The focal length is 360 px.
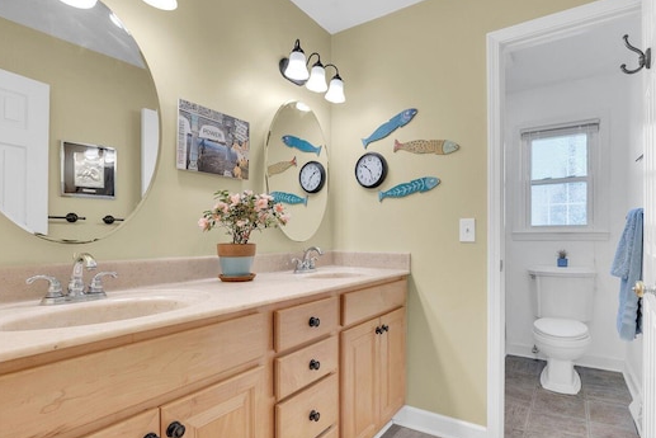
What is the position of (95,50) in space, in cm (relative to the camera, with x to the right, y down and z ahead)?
(-81, -59, 134)

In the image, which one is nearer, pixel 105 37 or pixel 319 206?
pixel 105 37

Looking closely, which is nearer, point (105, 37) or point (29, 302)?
point (29, 302)

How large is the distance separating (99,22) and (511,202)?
3145mm

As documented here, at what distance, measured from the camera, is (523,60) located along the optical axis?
263 centimetres

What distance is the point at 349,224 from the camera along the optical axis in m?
2.31

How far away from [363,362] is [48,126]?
1474 mm

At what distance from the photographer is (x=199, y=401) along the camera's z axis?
0.92m

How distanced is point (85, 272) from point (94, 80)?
2.20 ft

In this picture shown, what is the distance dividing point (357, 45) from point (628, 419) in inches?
111

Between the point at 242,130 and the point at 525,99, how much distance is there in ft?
8.67

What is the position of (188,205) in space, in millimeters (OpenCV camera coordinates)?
(-599, -56, 1592)

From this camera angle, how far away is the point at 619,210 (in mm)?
2696

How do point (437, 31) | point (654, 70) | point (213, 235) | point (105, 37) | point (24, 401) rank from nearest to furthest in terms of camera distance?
point (24, 401), point (654, 70), point (105, 37), point (213, 235), point (437, 31)

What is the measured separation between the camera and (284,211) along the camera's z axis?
1.94 meters

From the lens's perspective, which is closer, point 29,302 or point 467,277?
point 29,302

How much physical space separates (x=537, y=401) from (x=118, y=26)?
2.95m

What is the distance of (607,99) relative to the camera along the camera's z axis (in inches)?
110

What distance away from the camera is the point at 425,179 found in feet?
6.59

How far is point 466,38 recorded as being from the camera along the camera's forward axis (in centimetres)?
194

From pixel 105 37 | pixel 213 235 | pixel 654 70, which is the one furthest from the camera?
pixel 213 235

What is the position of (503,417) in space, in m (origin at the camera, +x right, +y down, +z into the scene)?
(0.92, 1.03, 1.74)

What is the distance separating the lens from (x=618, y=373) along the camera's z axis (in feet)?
8.44
